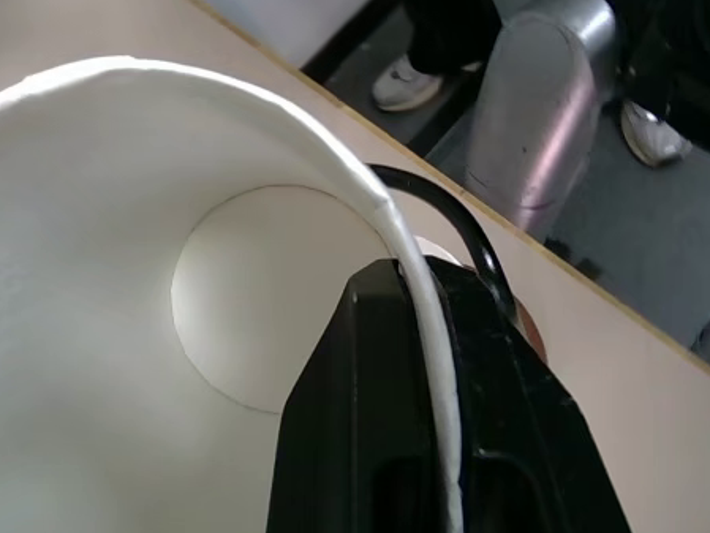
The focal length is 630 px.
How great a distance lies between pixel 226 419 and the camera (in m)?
0.14

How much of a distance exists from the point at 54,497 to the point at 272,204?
0.210ft

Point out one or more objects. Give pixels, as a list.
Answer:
- tilted cup (70, 325)

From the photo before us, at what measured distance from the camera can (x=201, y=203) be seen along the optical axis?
12.5cm

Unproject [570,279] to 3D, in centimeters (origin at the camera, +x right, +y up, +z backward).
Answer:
(9.6, -0.5, -28.1)

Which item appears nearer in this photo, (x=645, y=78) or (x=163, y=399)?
(x=163, y=399)

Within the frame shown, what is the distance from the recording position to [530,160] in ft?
1.63

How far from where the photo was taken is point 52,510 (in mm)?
101

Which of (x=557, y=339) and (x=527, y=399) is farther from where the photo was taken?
(x=557, y=339)

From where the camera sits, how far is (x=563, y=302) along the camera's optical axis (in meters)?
0.28

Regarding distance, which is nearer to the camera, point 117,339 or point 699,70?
point 117,339

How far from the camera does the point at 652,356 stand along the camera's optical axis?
26.4 cm

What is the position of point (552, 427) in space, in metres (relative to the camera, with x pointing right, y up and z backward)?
(0.019, -0.016, -0.062)

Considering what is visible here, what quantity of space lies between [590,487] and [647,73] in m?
0.40

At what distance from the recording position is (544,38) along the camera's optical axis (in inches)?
16.64

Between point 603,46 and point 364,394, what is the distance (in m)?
0.42

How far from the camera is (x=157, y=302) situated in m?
0.13
